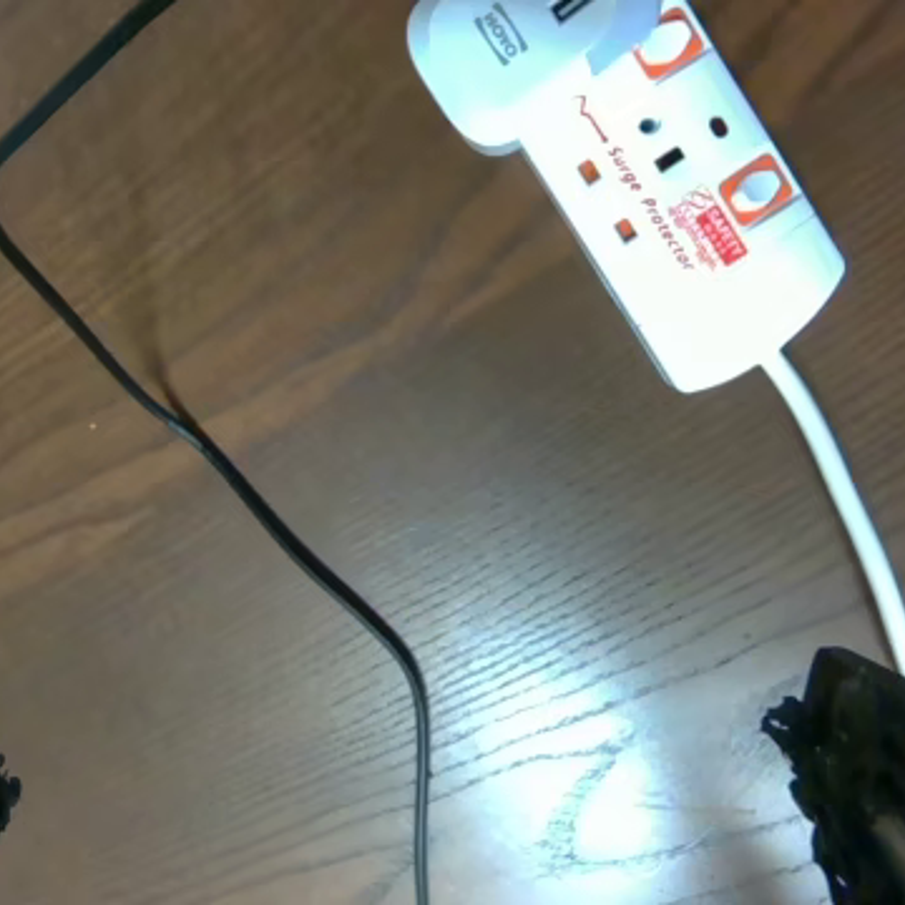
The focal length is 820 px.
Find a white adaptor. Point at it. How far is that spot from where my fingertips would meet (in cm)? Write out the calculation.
Where the fingertips would meet: pixel (360, 748), depth ≈ 9.5 cm
White adaptor: pixel (546, 89), depth ≈ 23.1 cm
Forward = object depth − fingertip depth = 23.1 − 9.5 = 13.6 cm
Right of the fingertips ≈ 5.3 cm
Down from the fingertips ≈ -13.7 cm
Total distance = √(forward² + right² + down²) = √(13.6² + 5.3² + (-13.7)²) = 20.0 cm
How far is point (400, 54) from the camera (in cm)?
29.0
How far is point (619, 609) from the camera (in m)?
0.31
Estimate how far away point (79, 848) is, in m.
0.38
